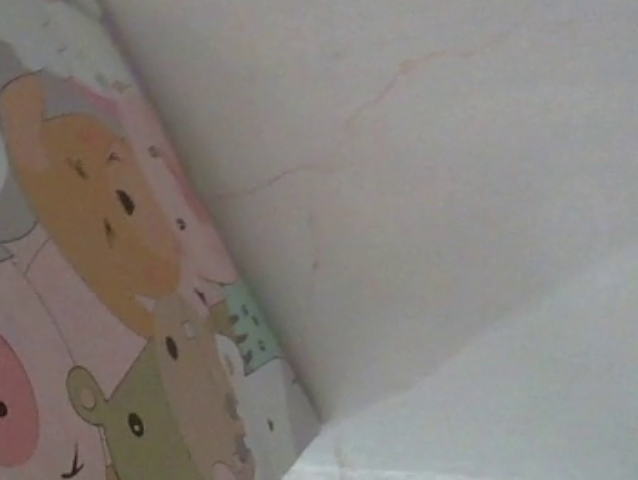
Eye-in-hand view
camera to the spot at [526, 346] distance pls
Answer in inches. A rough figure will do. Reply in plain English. The z-distance from the camera to the spot at [526, 346] is 10 inches.
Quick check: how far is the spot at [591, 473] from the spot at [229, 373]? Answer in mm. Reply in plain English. The spot at [229, 373] lies at a distance from the spot at [591, 473] of about 130 millimeters.
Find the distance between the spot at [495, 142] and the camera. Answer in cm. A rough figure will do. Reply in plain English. The spot at [495, 142] is at a depth of 25 centimeters.
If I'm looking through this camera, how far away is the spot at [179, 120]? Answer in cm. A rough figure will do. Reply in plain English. The estimated depth of the spot at [179, 120] from the camera is 27 centimeters.
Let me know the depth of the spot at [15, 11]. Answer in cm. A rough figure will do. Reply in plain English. In this image, the depth of the spot at [15, 11] is roughly 21 centimeters.
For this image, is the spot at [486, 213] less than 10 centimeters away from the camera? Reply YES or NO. NO
